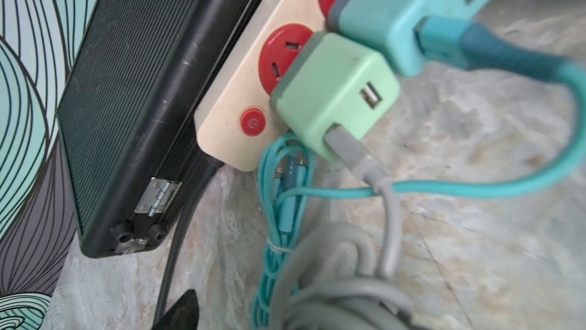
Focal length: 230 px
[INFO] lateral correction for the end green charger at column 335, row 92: right
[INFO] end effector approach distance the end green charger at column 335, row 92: 27 millimetres
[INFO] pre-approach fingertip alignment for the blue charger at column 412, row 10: right: 46 millimetres, up: 99 millimetres
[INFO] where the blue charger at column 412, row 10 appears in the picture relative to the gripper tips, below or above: above
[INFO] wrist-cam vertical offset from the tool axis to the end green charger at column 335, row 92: up: 74 millimetres
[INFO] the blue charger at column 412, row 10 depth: 76 millimetres
